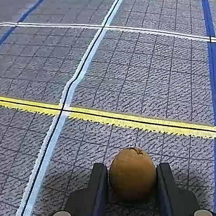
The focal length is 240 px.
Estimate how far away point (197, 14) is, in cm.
24.2
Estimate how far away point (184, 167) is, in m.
0.131
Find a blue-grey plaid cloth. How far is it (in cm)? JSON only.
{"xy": [170, 63], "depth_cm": 18.8}
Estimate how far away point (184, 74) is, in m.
0.179
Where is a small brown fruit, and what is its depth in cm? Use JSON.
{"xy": [132, 174], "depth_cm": 10.8}
